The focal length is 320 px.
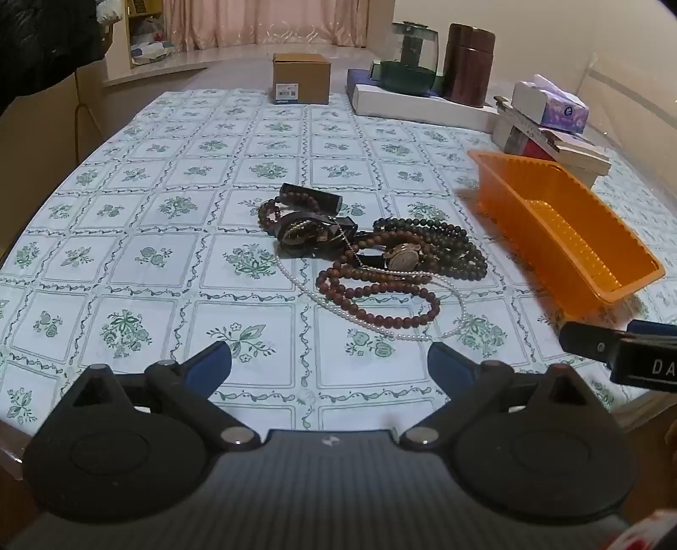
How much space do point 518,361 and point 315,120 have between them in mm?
532

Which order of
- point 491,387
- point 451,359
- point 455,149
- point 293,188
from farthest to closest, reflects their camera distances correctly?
1. point 455,149
2. point 293,188
3. point 451,359
4. point 491,387

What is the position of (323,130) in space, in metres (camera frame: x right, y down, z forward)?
(-0.013, -0.244, 0.526)

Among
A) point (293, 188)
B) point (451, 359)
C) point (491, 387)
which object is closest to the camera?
point (491, 387)

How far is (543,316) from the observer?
265 millimetres

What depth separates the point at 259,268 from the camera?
0.284 m

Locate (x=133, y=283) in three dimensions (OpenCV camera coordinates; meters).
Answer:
(-0.185, 0.015, 0.255)

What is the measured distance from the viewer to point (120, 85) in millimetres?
1188

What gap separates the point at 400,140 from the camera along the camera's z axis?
52.4 cm

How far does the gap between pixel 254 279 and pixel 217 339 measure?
67mm

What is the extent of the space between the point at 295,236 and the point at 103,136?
1822mm

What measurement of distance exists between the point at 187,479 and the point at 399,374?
20.2cm

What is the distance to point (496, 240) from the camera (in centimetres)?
34.4

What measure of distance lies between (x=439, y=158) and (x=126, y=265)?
1.589ft

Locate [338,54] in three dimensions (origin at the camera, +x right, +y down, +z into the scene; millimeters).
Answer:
(40, -1114, 1381)

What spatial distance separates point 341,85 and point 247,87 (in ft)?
0.880

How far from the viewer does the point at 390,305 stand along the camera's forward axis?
0.883 ft

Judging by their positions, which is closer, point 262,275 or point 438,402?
point 438,402

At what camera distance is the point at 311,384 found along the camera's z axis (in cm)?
21.3

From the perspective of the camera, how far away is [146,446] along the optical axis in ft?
0.152

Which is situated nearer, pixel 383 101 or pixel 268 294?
pixel 268 294

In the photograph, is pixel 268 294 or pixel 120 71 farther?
pixel 120 71

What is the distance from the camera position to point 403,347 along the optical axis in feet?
0.784
